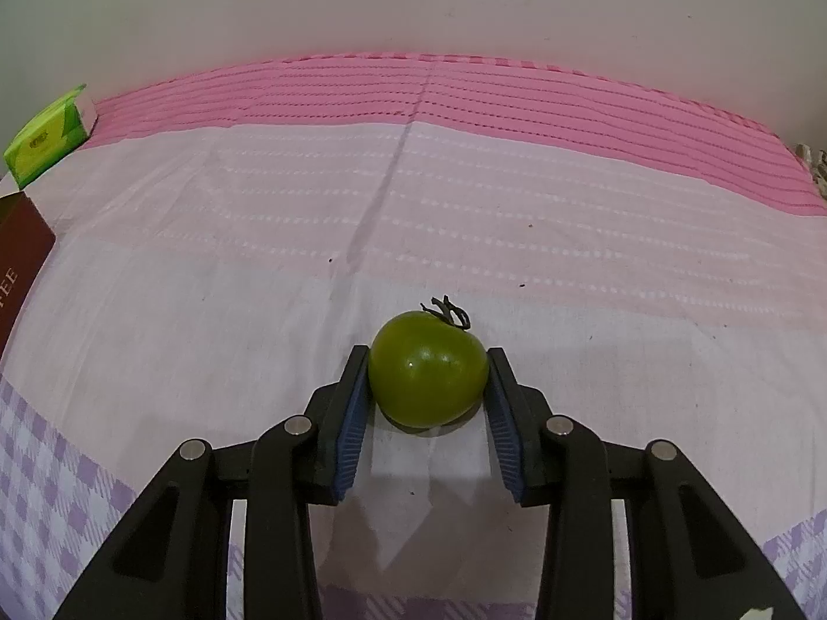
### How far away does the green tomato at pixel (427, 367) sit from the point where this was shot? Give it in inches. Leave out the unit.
3.8

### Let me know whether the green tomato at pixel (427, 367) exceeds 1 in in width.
yes

